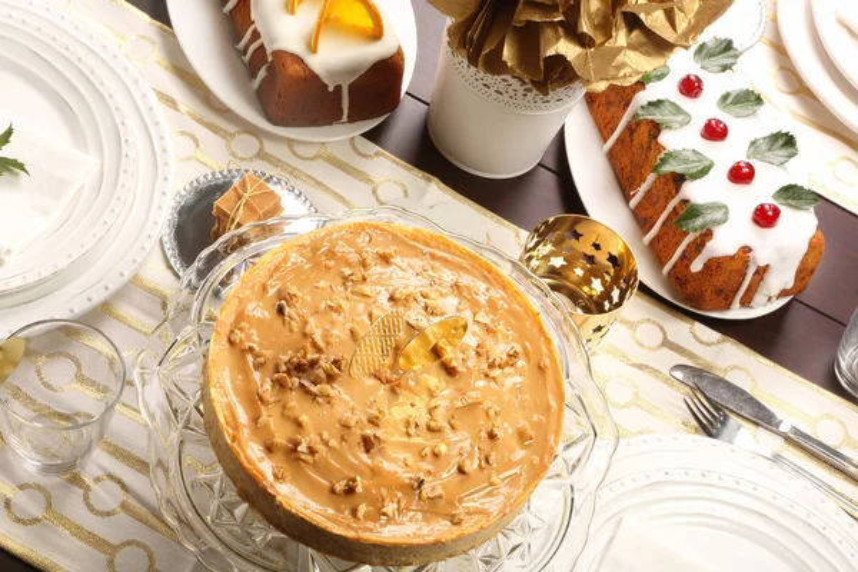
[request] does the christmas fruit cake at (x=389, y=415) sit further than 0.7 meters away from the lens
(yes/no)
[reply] Yes
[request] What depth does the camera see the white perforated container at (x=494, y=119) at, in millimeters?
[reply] About 1212 millimeters
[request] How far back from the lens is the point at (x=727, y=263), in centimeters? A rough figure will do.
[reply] About 119 centimeters
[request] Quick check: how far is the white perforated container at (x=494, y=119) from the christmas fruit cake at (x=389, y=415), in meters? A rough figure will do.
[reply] About 0.31 meters
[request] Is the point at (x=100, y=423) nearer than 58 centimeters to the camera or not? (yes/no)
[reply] No
